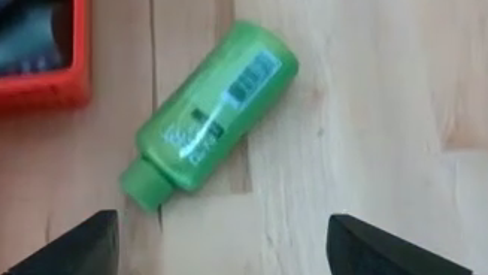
Question: Does the green bottle near [208, 112] stretch wider than 2 centimetres?
Answer: yes

Question: wondering how long the green bottle near [208, 112] is
(Unit: centimeters)
Answer: 9.7 centimetres

Question: Please tell me the depth of the green bottle near [208, 112] as seen from the camera. (Unit: centimeters)
Answer: 21.4 centimetres

